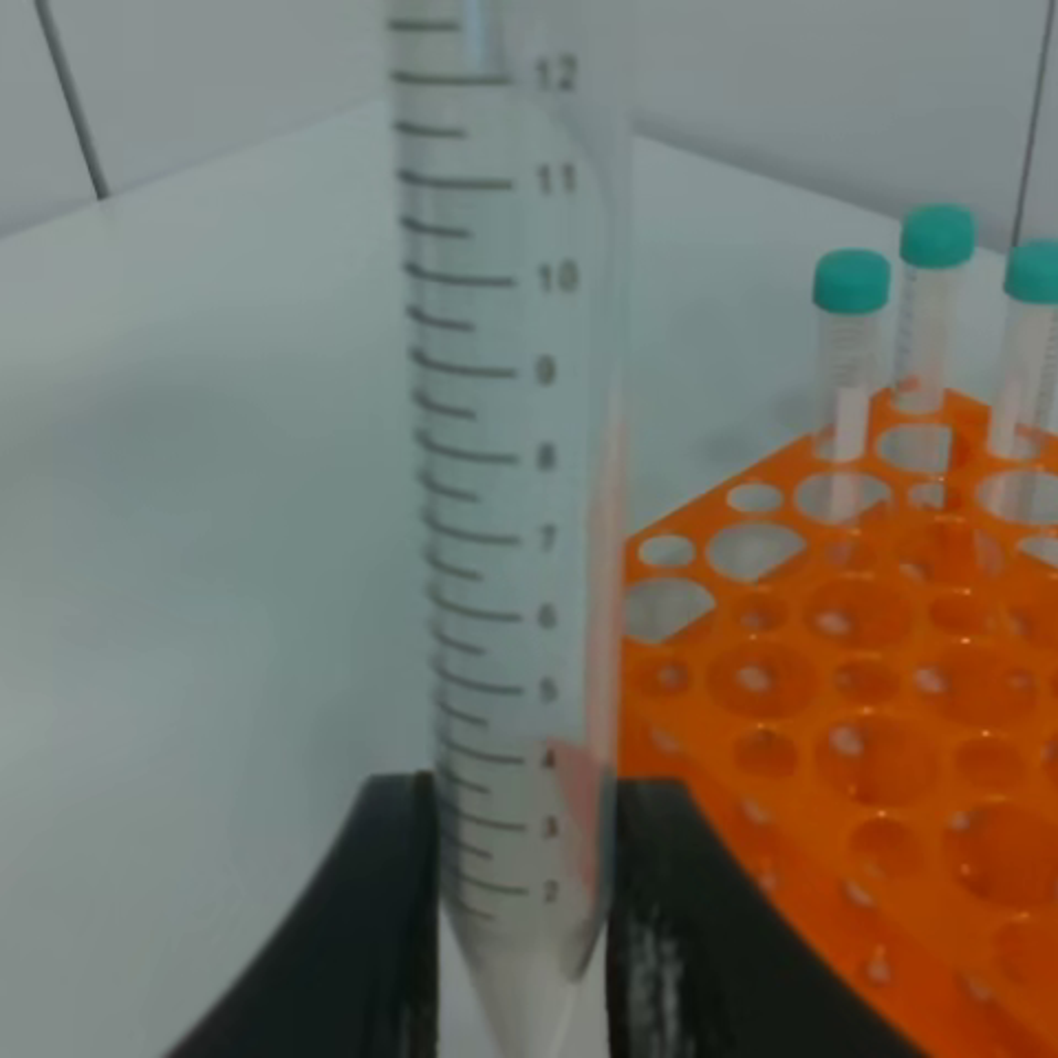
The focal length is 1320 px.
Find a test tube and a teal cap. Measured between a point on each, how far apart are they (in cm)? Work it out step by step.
Test tube: at (1045, 276), depth: about 35.9 cm
Teal cap: at (940, 232), depth: about 38.4 cm
Offset across the image: about 2.6 cm
Depth offset = 38.4 - 35.9 = 2.5 cm
Total distance = sqrt(offset across the image^2 + depth offset^2) = sqrt(2.6^2 + 2.5^2) = 3.6 cm
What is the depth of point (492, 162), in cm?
9.0
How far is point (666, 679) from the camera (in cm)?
34.7
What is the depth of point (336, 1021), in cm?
8.0
